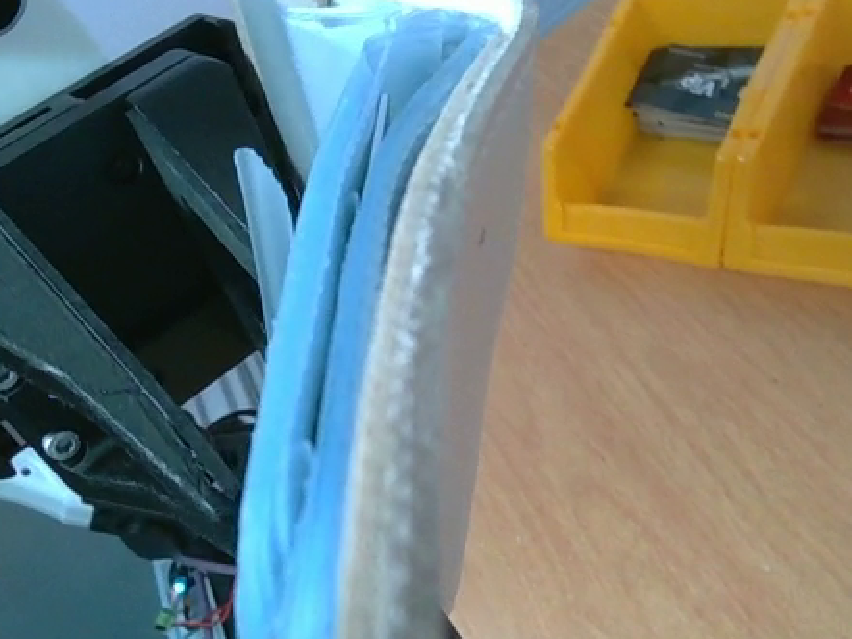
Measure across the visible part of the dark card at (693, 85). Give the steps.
Actual span ≈ 6.2 cm
Opposite edges: (692, 139), (695, 48)
Span in the image = √((695 − 692)² + (139 − 48)²) = 91 px
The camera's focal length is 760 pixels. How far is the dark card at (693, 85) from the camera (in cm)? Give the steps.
Depth = focal length × actual span ÷ span in the image = 760 × 6.2 ÷ 91 = 51.8 cm
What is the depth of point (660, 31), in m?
0.523
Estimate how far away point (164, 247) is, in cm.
16.0
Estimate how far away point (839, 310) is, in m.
0.431
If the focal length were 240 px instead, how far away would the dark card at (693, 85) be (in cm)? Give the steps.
Depth = focal length × actual span ÷ span in the image = 240 × 6.2 ÷ 91 = 16.4 cm
